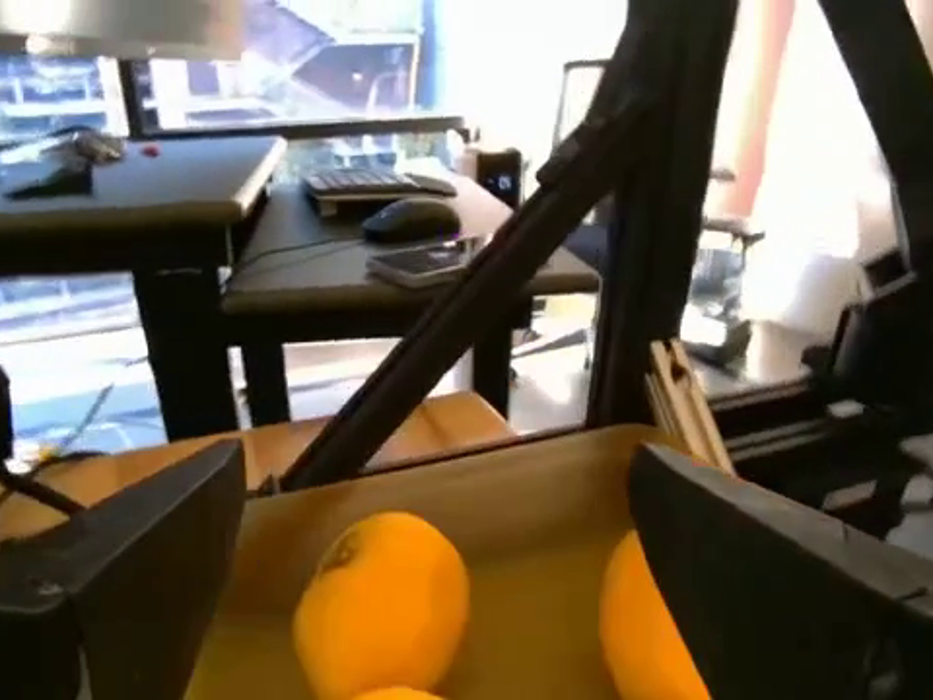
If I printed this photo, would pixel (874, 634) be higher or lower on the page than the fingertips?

Lower

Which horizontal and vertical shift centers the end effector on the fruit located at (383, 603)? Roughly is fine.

Left: 1cm / down: 11cm

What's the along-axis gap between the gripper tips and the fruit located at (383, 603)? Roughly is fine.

9cm

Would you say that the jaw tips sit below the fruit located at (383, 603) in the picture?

No

